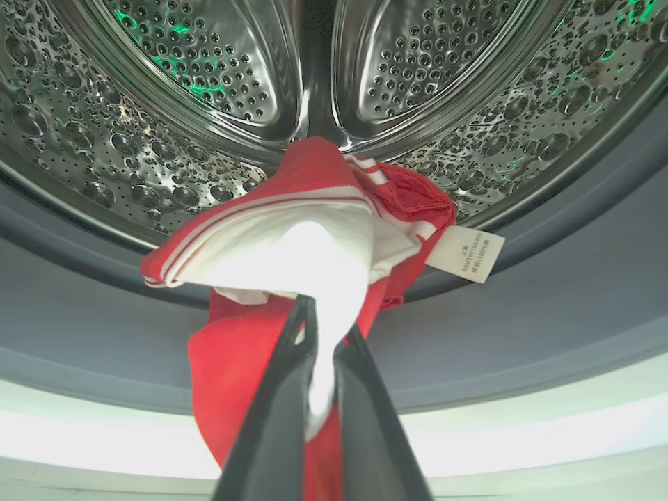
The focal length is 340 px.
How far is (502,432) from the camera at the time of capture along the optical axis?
0.159m

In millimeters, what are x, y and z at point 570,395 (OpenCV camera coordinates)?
(99, 61, 139)

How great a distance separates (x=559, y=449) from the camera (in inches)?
6.02

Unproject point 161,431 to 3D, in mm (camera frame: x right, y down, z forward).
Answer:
(-90, 94, 170)

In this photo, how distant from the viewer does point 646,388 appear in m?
0.125

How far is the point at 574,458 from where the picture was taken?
0.151m

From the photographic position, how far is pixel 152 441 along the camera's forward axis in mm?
170

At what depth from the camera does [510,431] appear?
158mm

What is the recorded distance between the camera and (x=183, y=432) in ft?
0.573

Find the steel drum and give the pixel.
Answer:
(195, 84)

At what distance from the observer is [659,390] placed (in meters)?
0.124

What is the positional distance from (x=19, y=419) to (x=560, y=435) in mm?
254
